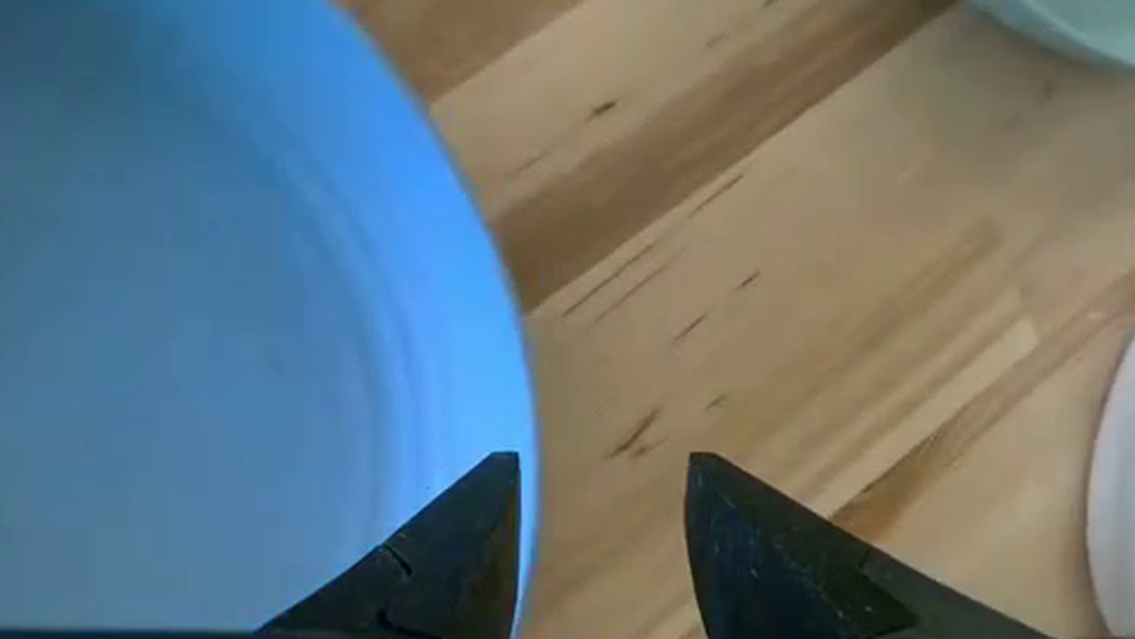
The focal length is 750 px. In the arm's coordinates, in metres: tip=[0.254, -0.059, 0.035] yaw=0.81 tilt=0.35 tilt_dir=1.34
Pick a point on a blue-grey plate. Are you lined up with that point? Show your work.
Blue-grey plate: pixel (104, 282)
Where the gripper would land: (523, 409)
Gap right in the picture ~ -0.075 m
Gap up in the picture ~ 0.028 m
Picture right, in the arm's axes = (cos(yaw), sin(yaw)) = (cos(0.81), sin(0.81)) = (0.689, 0.724)
Picture up, in the arm's axes = (-sin(yaw), cos(yaw)) = (-0.724, 0.689)
Move = gap right * picture right + gap up * picture up = -0.075 * (0.689, 0.724) + 0.028 * (-0.724, 0.689) = (-0.072, -0.035) m
Goal = tip + move = (0.254, -0.059) + (-0.072, -0.035) = (0.182, -0.094) m
Length of the move = sqrt((-0.072)**2 + (-0.035)**2) = 0.080 m
Lined up (within 0.02 m)? 0.080 >= 0.02, so no
